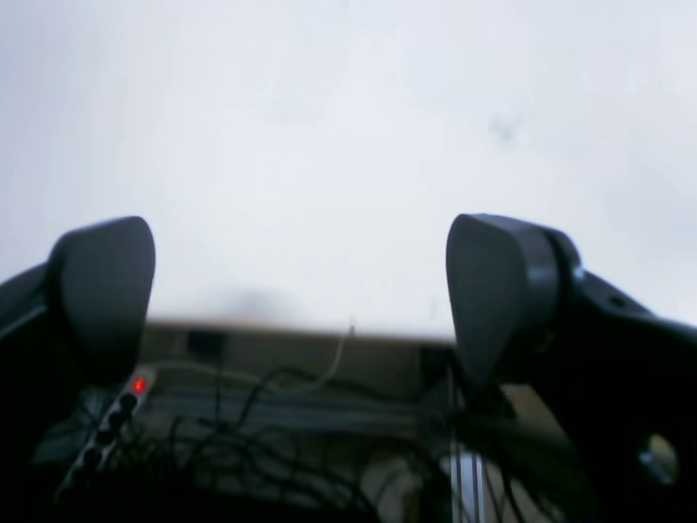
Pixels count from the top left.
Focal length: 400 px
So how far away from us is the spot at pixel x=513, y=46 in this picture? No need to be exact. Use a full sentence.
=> The spot at pixel x=513, y=46 is at a depth of 9 inches.
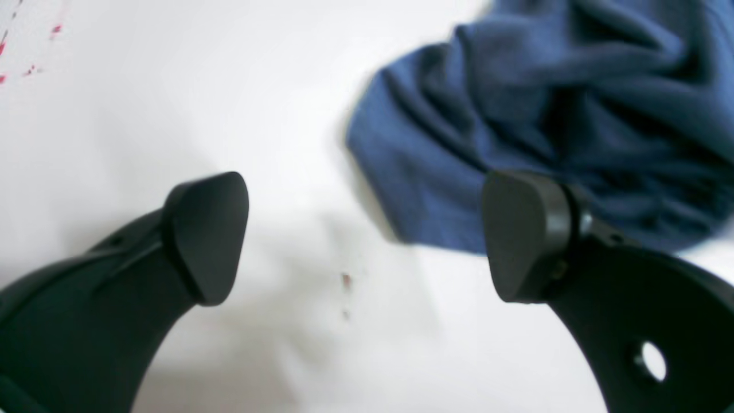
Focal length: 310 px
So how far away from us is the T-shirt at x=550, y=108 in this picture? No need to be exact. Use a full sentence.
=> The T-shirt at x=550, y=108 is at a depth of 8 inches.
